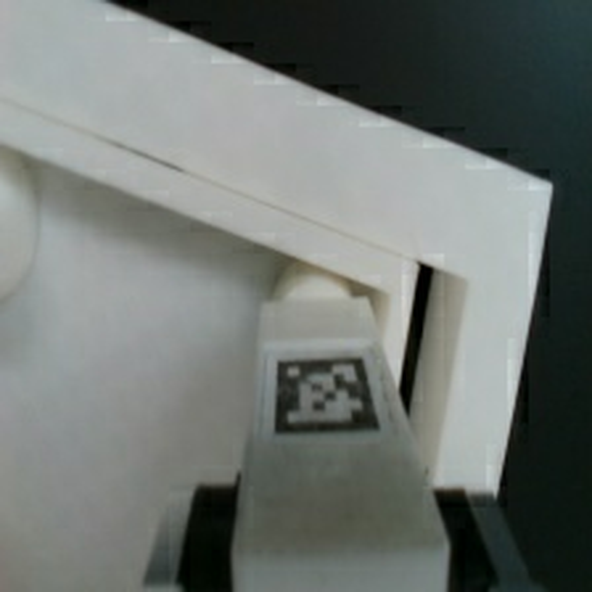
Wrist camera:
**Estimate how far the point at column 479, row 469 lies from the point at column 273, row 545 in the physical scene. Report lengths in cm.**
8.8 cm or so.

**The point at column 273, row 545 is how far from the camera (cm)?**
About 6.0 cm from the camera.

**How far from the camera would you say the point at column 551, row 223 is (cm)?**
That's 14.6 cm.

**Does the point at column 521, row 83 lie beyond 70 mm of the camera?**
yes

